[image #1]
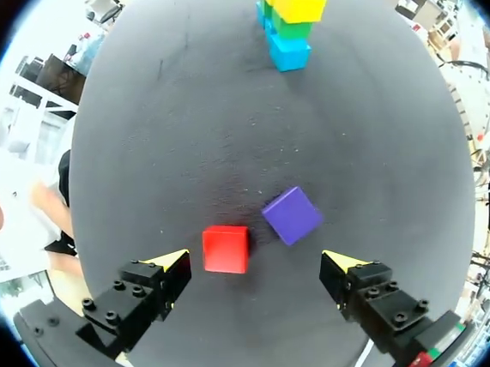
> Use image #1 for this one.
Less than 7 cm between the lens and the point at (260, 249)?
No.
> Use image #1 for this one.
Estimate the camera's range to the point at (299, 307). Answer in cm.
13.7 cm.
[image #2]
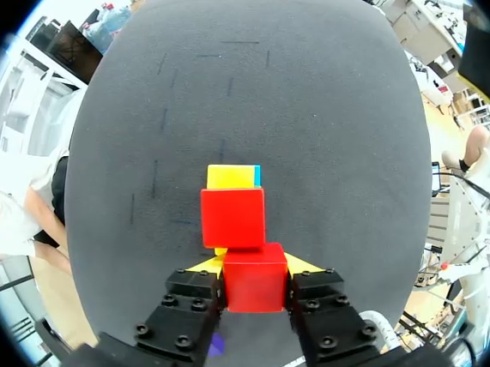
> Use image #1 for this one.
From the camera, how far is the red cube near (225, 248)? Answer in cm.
12.1 cm.
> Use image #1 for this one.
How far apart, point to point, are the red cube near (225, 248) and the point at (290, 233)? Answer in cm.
4.7 cm.
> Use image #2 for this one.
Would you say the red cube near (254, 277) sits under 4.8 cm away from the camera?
No.
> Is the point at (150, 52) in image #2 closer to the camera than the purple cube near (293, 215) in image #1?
No.
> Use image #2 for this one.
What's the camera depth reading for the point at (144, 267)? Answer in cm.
20.0 cm.
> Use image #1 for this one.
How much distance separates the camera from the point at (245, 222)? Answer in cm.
14.9 cm.
